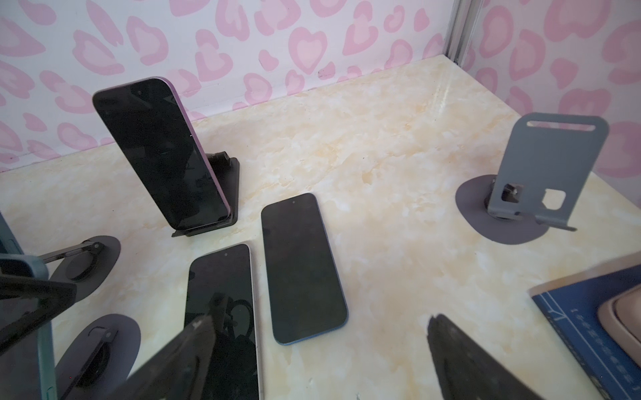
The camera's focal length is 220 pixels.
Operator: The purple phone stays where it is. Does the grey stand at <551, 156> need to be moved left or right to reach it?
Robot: left
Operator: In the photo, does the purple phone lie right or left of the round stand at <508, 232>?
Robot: left
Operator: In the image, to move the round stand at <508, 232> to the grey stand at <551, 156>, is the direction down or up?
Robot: up
